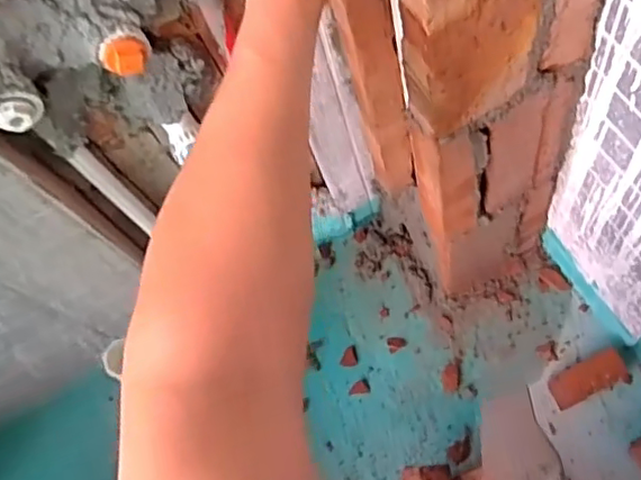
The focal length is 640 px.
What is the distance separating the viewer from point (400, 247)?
1008 millimetres

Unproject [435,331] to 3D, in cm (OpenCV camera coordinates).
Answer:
(17.9, 13.7, 95.1)

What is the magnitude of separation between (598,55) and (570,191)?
253 mm

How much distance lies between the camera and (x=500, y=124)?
0.586 meters

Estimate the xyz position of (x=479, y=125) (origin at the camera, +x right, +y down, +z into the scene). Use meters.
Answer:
(0.147, -0.104, 0.561)

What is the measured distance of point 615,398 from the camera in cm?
85.7

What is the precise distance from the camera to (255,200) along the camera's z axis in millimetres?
327

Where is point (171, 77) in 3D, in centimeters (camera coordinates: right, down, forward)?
(-13.3, -15.6, 64.8)

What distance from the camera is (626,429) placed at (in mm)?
840

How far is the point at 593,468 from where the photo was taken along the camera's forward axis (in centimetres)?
83.7

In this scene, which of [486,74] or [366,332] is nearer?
[486,74]

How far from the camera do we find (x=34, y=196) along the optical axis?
0.655m

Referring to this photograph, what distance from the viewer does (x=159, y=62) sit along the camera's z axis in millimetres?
636

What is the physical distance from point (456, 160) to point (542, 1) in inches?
7.04

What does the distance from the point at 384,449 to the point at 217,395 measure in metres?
0.668

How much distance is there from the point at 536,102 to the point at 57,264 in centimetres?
52.3

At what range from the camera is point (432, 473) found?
2.455 ft

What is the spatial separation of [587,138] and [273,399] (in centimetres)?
50.2

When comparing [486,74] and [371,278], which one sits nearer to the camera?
[486,74]

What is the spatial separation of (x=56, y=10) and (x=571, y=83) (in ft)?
1.471
